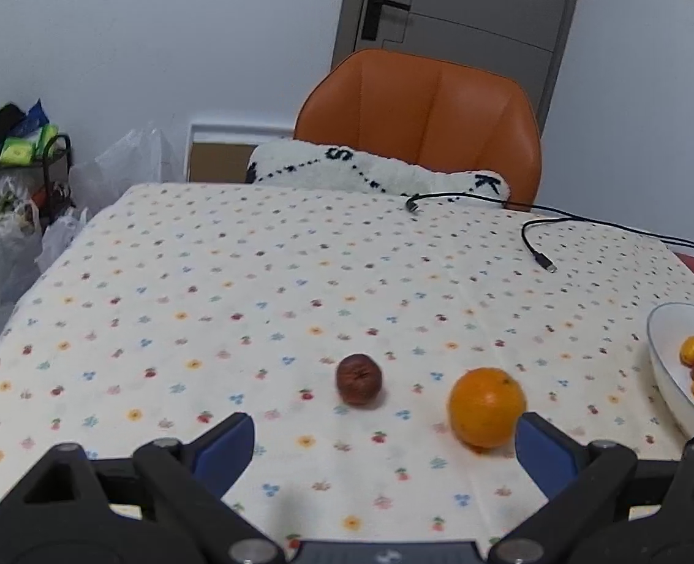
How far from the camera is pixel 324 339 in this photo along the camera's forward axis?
0.283m

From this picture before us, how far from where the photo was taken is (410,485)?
0.197m

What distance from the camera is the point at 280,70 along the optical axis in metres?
1.525

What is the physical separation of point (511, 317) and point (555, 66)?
1.694m

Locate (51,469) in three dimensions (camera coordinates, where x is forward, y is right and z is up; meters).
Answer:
(0.076, -0.065, -0.038)

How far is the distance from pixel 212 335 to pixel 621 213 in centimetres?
137.6

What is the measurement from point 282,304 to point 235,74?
147.4cm

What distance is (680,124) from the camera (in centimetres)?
96.8

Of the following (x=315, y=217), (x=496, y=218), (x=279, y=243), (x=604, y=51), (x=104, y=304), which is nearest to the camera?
(x=104, y=304)

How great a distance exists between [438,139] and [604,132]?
0.845 meters

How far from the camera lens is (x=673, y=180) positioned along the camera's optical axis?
1.012 m

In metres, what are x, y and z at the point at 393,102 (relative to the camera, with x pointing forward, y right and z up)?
(0.865, 0.088, 0.363)

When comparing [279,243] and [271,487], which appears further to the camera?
[279,243]

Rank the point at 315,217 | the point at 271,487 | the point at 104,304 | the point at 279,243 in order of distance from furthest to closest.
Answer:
the point at 315,217 → the point at 279,243 → the point at 104,304 → the point at 271,487

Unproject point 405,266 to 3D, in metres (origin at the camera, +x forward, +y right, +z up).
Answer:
(0.380, 0.049, 0.013)

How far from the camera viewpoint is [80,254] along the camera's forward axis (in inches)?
12.93

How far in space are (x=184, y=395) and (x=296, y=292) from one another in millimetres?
121

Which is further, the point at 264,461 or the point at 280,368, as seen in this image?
the point at 280,368

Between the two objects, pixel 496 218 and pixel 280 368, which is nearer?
pixel 280 368

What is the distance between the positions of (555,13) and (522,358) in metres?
1.767

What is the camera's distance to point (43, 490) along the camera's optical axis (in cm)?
7.2

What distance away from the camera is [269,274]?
13.38 inches

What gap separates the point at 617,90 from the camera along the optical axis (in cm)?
123.7
